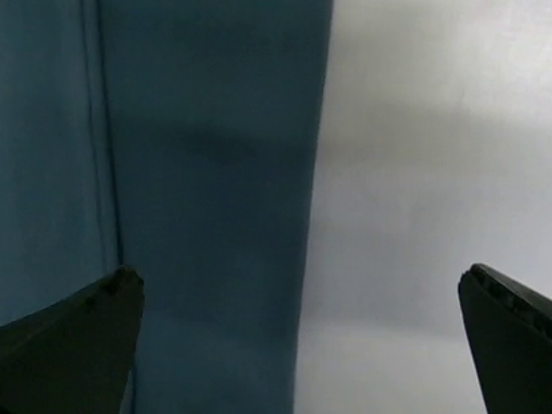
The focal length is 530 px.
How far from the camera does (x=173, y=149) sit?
0.717 ft

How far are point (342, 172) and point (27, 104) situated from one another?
0.136 m

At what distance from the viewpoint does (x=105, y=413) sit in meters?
0.123

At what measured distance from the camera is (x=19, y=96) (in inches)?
8.84

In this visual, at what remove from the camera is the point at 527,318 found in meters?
0.102

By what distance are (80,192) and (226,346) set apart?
9.5 centimetres

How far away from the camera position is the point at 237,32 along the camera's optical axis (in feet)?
0.651

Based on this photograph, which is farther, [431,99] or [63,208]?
[63,208]

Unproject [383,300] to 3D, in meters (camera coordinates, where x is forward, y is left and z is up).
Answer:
(0.223, -0.046, -0.040)

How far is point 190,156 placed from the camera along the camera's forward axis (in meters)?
0.218

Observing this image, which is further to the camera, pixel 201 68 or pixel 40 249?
pixel 40 249

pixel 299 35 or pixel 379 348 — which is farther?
pixel 379 348

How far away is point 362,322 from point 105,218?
4.80 inches

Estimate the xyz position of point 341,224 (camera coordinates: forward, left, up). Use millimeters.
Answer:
(217, -27, -7)

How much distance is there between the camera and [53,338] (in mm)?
99

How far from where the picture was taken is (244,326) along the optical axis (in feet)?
0.781

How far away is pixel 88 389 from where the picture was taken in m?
0.113

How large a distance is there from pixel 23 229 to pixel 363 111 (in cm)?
16.3

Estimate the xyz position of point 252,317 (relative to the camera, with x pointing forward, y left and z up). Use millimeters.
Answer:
(236, 10, -49)

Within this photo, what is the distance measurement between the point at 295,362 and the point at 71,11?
17.6cm

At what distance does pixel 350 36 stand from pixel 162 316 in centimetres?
14.8
